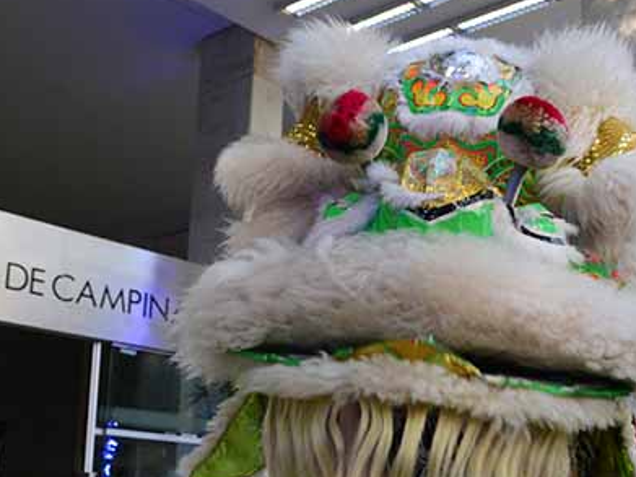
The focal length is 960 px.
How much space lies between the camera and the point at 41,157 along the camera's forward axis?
13676 mm

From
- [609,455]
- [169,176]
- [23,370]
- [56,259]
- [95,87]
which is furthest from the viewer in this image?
[23,370]

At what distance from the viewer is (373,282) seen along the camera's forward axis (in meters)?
1.06

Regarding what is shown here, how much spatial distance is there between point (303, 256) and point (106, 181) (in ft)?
44.4

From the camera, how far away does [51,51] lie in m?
10.5

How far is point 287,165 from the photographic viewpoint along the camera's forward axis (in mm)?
1442

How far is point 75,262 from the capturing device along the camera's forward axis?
735 cm

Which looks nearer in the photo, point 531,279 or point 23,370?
point 531,279

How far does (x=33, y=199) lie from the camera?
15434 mm

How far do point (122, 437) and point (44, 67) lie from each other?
494cm

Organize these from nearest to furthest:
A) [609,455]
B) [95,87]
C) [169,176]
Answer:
[609,455], [95,87], [169,176]

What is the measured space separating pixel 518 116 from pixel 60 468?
22.3 meters

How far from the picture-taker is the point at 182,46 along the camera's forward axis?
1011 cm

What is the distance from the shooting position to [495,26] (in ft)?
29.0

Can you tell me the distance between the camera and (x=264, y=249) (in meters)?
1.24

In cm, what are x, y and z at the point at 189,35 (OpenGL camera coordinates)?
(-123, 197, -990)

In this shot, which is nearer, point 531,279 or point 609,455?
point 531,279

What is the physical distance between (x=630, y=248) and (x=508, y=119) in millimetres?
253

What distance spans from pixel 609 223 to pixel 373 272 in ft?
1.34

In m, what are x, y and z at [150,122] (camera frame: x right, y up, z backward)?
(-1.96, 1.35, -11.94)

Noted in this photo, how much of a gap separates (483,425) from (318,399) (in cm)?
20

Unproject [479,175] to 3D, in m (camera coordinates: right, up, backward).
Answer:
(0.21, 0.08, -1.25)

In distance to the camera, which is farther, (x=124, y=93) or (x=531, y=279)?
(x=124, y=93)
